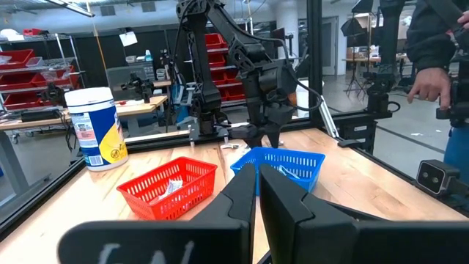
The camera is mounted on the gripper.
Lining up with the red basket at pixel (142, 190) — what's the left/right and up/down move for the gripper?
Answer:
186 millimeters to the left, 193 millimeters down
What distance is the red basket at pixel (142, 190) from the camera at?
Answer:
440 millimeters
